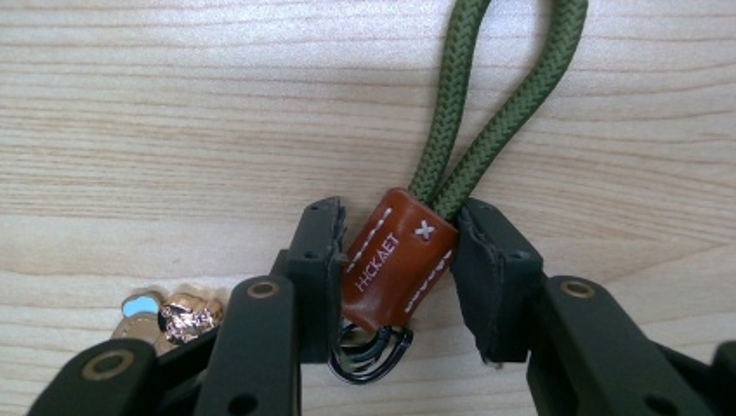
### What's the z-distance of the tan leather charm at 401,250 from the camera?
Approximately 0.085 m.

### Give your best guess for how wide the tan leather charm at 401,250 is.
It measures about 0.020 m.

